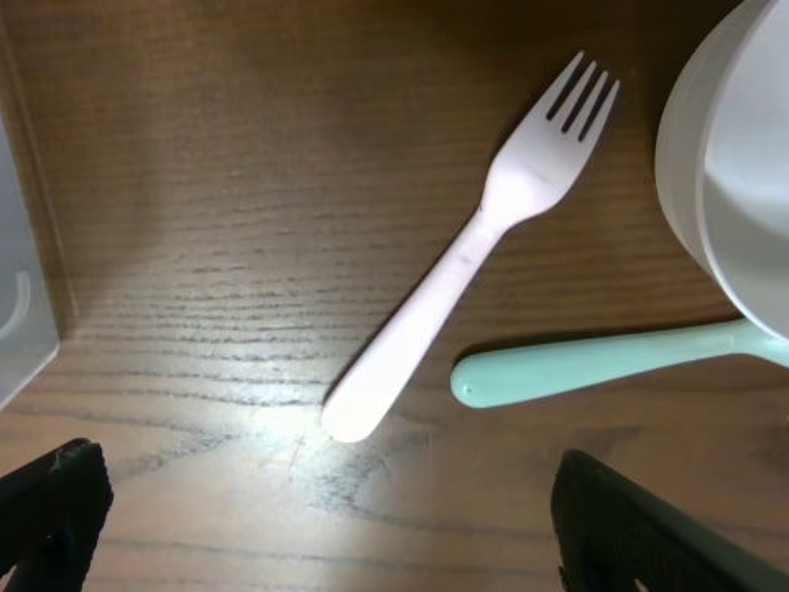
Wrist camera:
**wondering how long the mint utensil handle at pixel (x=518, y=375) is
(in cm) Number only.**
10.8

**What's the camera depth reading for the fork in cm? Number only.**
16.9

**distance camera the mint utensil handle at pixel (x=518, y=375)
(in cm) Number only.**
20.0

